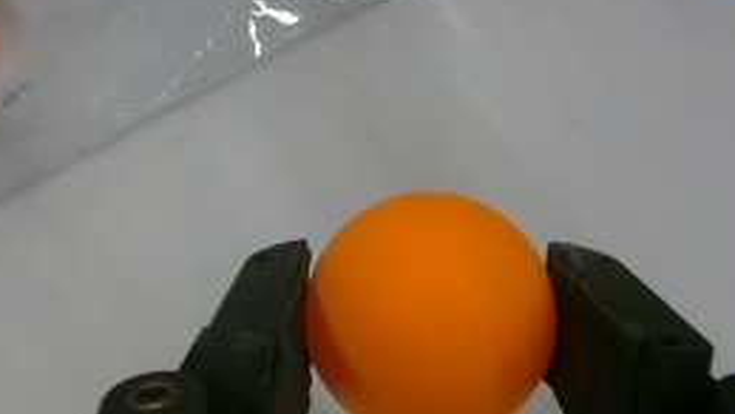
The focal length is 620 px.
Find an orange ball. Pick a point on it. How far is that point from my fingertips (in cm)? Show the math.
Where the fingertips would meet: pixel (425, 290), depth ≈ 11.2 cm
Orange ball: pixel (429, 316), depth ≈ 7.8 cm
Ahead = object depth - fingertip depth = 7.8 - 11.2 = -3.4 cm
Right of the fingertips ≈ -0.2 cm
Down from the fingertips ≈ 0.1 cm
Straight-line distance = √(ahead² + right² + down²) = √((-3.4)² + (-0.2)² + 0.1²) = 3.4 cm
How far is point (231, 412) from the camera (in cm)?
7.2
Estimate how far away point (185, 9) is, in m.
0.231
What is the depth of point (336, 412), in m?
0.175
